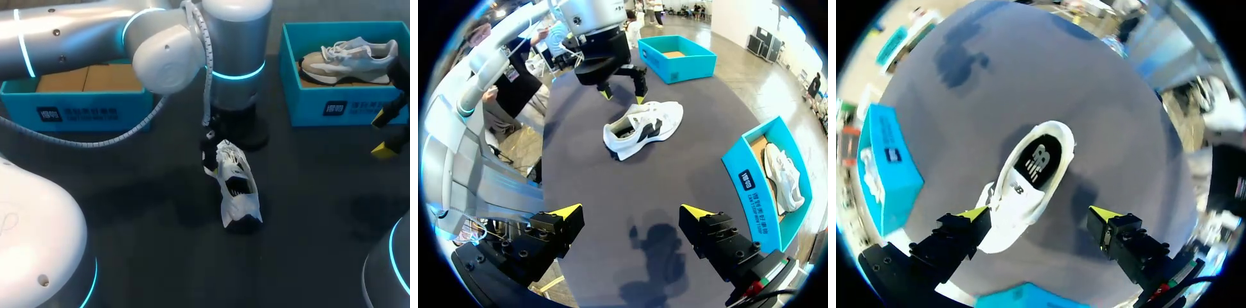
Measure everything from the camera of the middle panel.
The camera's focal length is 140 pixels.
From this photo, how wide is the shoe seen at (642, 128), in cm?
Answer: About 13 cm.
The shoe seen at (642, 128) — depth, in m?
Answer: About 0.37 m.
